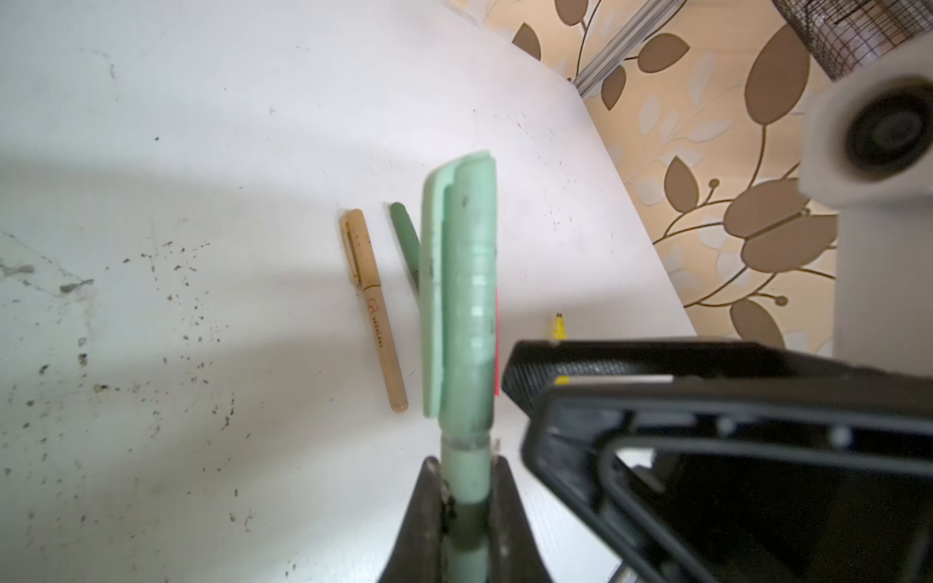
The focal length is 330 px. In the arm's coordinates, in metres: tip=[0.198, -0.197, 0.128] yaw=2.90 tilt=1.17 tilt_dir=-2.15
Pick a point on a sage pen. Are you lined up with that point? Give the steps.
Sage pen: at (464, 450)
Going straight down, the gripper lands at: (333, 495)
Gap right in the picture ≈ -0.010 m (measured parallel to the ground, though from here the point appears right of the landing spot)
Gap up in the picture ≈ 0.003 m
Picture right, in the arm's axes = (cos(yaw), sin(yaw)) = (cos(2.90), sin(2.90)) = (-0.971, 0.239)
Picture up, in the arm's axes = (-sin(yaw), cos(yaw)) = (-0.239, -0.971)
Move = gap right * picture right + gap up * picture up = -0.010 * (-0.971, 0.239) + 0.003 * (-0.239, -0.971) = (0.009, -0.005) m
Target = tip + move = (0.198, -0.197) + (0.009, -0.005) = (0.207, -0.202) m
Distance to move = sqrt(0.009^2 + (-0.005)^2) = 0.010 m
Lined up (within 0.02 m)? 0.010 < 0.02, so yes
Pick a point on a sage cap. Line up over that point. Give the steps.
Sage cap: at (462, 282)
Going straight down, the gripper lands at: (333, 495)
Gap right in the picture ≈ -0.026 m (measured parallel to the ground, though from here the point appears right of the landing spot)
Gap up in the picture ≈ 0.034 m
Picture right, in the arm's axes = (cos(yaw), sin(yaw)) = (cos(2.90), sin(2.90)) = (-0.971, 0.239)
Picture up, in the arm's axes = (-sin(yaw), cos(yaw)) = (-0.239, -0.971)
Move = gap right * picture right + gap up * picture up = -0.026 * (-0.971, 0.239) + 0.034 * (-0.239, -0.971) = (0.017, -0.039) m
Target = tip + move = (0.198, -0.197) + (0.017, -0.039) = (0.215, -0.236) m
Distance to move = sqrt(0.017^2 + (-0.039)^2) = 0.043 m
Lined up already (within 0.02 m)? 0.043 >= 0.02, so no
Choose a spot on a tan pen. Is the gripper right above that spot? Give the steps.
Tan pen: at (375, 312)
Going straight down, the gripper lands at: (333, 495)
Gap right in the picture ≈ 0.003 m
Gap up in the picture ≈ 0.097 m
Picture right, in the arm's axes = (cos(yaw), sin(yaw)) = (cos(2.90), sin(2.90)) = (-0.971, 0.239)
Picture up, in the arm's axes = (-sin(yaw), cos(yaw)) = (-0.239, -0.971)
Move = gap right * picture right + gap up * picture up = 0.003 * (-0.971, 0.239) + 0.097 * (-0.239, -0.971) = (-0.026, -0.093) m
Target = tip + move = (0.198, -0.197) + (-0.026, -0.093) = (0.172, -0.290) m
Distance to move = sqrt((-0.026)^2 + (-0.093)^2) = 0.097 m
Lined up (within 0.02 m)? 0.097 >= 0.02, so no
